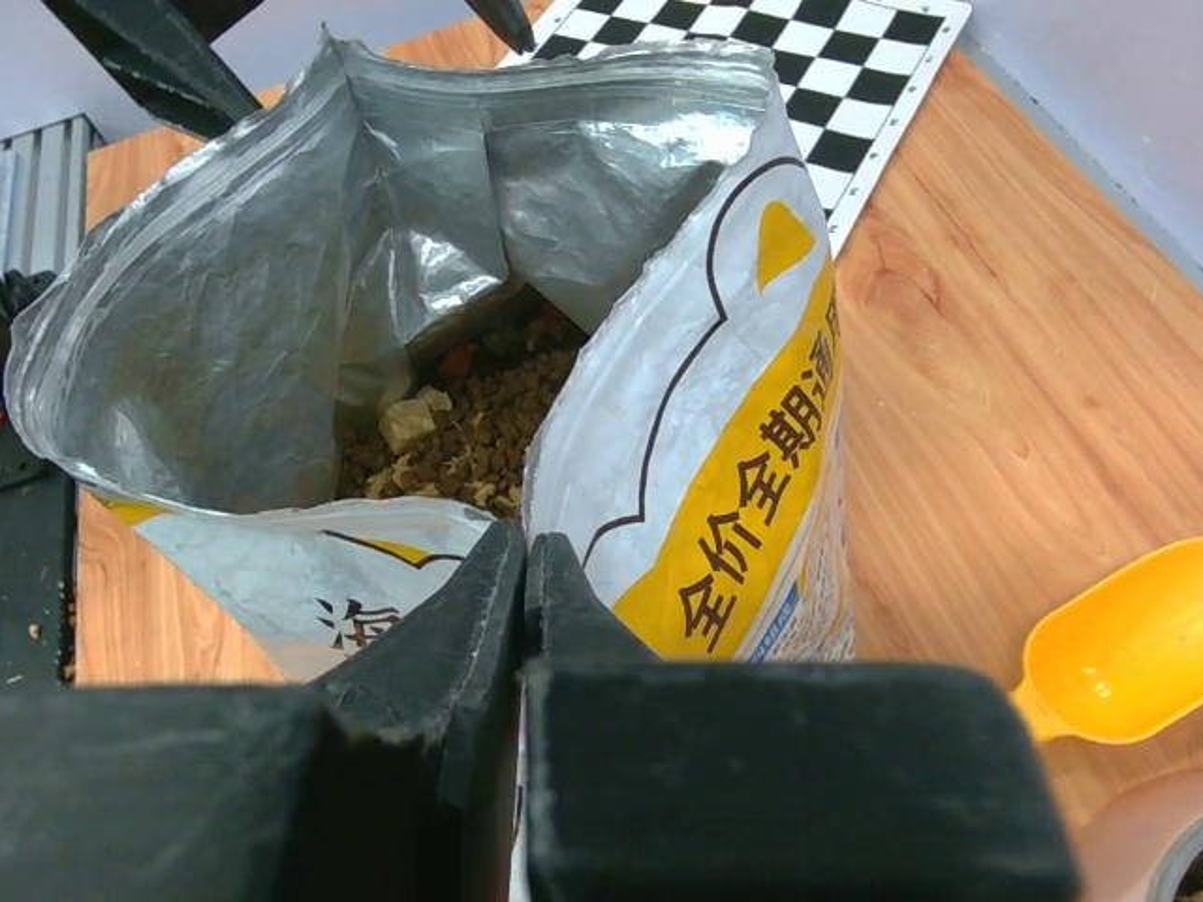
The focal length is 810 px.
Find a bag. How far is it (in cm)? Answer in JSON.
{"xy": [328, 243], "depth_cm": 24.2}
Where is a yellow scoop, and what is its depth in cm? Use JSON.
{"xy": [1136, 653], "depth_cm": 35.4}
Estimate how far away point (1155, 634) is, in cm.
35.1
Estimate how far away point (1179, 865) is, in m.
0.300
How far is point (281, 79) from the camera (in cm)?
74.1
